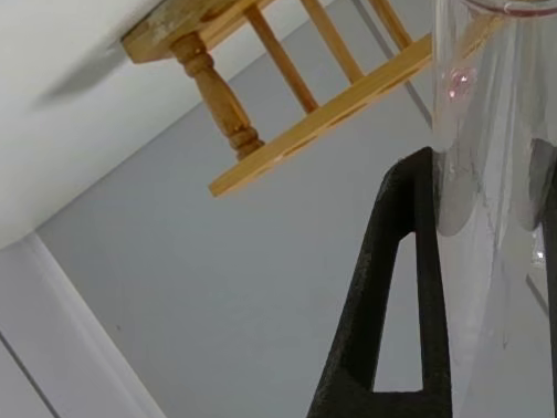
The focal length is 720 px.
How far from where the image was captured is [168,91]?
51.2cm

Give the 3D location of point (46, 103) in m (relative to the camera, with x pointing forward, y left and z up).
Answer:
(0.393, 0.113, 0.053)

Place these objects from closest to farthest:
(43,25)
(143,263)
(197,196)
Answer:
(43,25) < (197,196) < (143,263)

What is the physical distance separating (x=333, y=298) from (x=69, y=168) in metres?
0.23

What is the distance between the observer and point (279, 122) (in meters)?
0.58

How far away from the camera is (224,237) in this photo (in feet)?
2.10

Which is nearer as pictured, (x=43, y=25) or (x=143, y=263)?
(x=43, y=25)

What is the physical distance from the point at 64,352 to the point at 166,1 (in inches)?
18.60

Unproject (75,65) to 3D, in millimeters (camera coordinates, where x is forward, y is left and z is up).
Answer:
(362, 92, 67)

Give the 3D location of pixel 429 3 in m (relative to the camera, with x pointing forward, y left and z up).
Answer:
(0.495, -0.107, 0.145)

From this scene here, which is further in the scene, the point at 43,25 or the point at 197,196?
the point at 197,196

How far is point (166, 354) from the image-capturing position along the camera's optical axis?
71.9 cm

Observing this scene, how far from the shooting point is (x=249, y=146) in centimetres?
35.1

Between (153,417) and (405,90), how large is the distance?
0.42 metres

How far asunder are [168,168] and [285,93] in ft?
0.45

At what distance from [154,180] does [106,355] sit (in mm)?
196

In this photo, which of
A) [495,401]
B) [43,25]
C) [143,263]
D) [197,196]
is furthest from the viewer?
[143,263]

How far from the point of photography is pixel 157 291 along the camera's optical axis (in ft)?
2.29

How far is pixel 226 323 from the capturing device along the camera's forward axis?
671mm

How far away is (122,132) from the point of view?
1.825 ft

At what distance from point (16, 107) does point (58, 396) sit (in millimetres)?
401

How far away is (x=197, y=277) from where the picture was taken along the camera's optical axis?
26.38 inches
